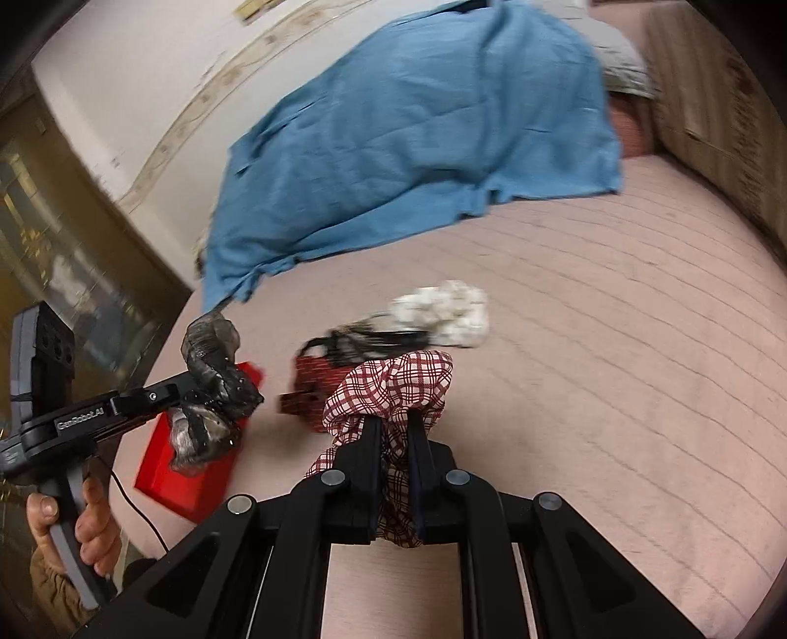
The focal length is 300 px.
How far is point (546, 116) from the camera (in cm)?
33.9
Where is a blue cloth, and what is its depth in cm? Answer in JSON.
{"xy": [418, 147], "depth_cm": 41.0}
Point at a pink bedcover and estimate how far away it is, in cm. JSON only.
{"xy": [614, 344], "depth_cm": 20.8}
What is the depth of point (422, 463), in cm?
8.3
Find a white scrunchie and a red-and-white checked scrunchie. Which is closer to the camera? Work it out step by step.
White scrunchie: pixel (442, 314), depth ≈ 26.9 cm
Red-and-white checked scrunchie: pixel (393, 388), depth ≈ 11.3 cm
Depths: 11.3 < 26.9
Answer: red-and-white checked scrunchie
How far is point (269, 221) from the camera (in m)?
0.566
